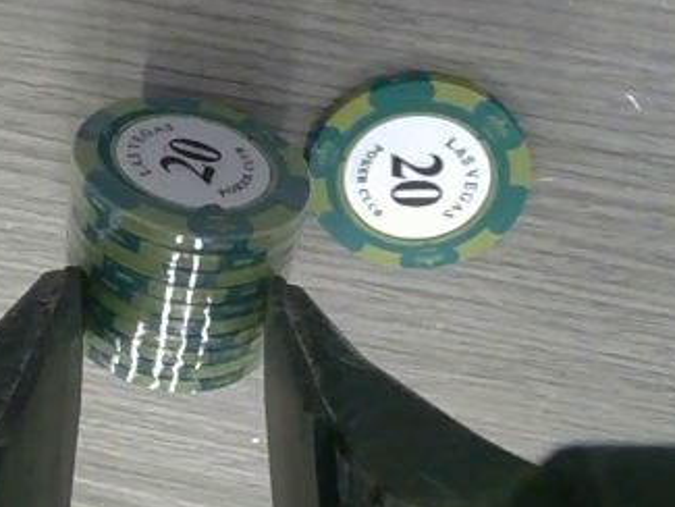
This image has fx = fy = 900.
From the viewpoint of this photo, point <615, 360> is 19.4cm away.
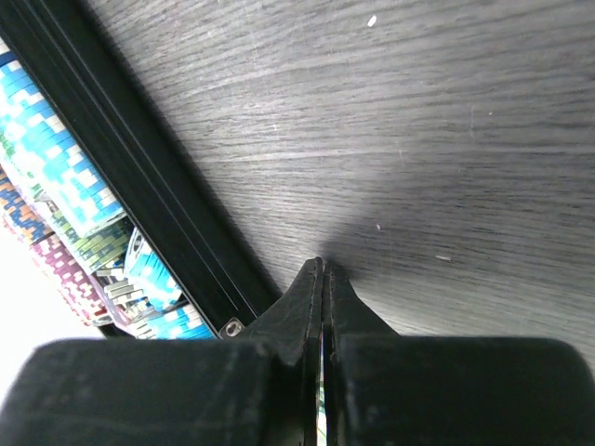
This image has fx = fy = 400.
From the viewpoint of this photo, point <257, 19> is 11.4cm away.
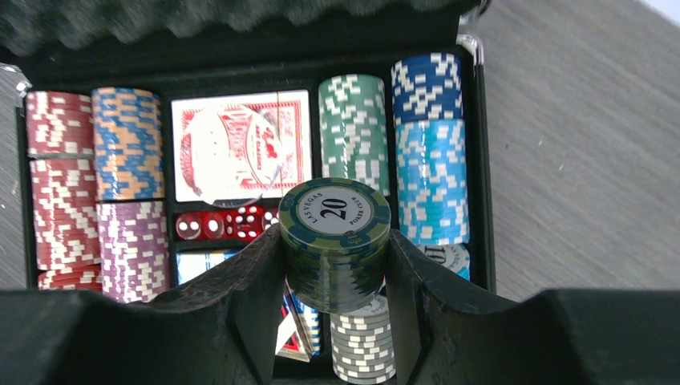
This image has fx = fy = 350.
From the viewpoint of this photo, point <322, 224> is 11.9cm away.
